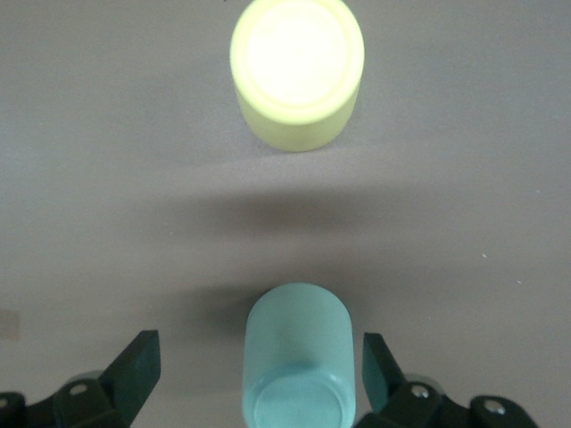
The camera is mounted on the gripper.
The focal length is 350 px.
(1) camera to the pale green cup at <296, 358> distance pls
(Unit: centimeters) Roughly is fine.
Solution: 17 cm
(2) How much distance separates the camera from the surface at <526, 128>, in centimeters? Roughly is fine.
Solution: 22 cm
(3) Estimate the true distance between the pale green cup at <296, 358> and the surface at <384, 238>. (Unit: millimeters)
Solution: 107 mm
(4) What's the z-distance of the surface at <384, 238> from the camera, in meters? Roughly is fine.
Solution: 0.24 m
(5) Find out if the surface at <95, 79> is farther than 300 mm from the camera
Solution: no
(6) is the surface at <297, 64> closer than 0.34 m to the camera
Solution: yes
